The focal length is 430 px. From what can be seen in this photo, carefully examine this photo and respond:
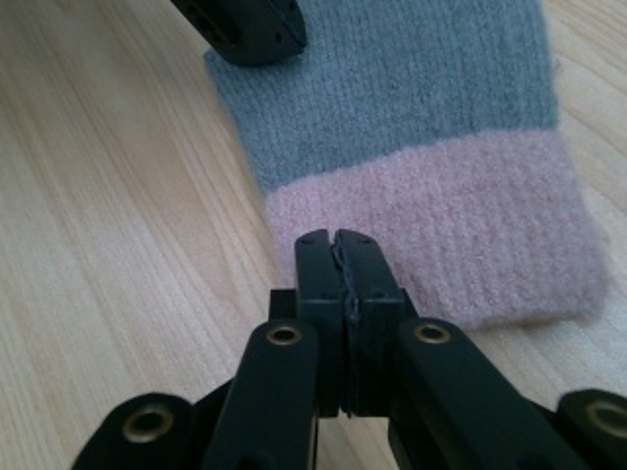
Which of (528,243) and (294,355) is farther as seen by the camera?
(528,243)

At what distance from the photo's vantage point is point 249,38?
12.1 cm

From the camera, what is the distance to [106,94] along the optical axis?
0.501 ft

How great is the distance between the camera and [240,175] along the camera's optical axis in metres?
0.138

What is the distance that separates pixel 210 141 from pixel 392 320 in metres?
0.095

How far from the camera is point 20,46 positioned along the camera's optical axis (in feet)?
0.539

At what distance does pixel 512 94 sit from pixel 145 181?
4.63 inches

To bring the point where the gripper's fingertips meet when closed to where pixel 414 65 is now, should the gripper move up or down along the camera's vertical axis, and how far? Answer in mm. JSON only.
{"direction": "up", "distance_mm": 60}

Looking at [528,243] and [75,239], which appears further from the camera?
[75,239]

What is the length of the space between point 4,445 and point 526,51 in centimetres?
19.5

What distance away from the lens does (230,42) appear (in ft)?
0.396

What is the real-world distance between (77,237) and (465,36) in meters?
0.139

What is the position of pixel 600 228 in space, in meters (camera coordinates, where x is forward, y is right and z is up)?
(0.122, 0.081, 0.002)

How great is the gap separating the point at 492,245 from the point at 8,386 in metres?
0.150

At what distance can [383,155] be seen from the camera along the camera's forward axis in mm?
126

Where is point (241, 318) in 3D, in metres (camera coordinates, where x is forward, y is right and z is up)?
(0.125, -0.021, -0.025)

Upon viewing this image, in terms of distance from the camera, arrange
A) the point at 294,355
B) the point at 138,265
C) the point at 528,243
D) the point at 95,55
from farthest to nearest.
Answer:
the point at 95,55
the point at 138,265
the point at 528,243
the point at 294,355

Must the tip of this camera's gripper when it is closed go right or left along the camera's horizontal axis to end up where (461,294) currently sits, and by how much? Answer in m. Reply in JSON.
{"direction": "right", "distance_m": 0.031}

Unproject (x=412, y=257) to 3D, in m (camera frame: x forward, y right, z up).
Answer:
(0.098, 0.023, -0.005)

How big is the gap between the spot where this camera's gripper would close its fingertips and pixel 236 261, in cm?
3.3

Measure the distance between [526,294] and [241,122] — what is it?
0.097 metres

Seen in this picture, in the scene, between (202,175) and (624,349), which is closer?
(624,349)

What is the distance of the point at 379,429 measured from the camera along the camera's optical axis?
113 millimetres

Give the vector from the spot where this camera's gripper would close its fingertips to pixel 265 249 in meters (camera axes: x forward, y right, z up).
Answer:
(0.018, -0.019, 0.004)

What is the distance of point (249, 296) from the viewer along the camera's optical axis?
127 mm

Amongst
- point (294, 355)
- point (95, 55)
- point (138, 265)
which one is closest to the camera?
point (294, 355)

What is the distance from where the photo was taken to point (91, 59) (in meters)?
0.158
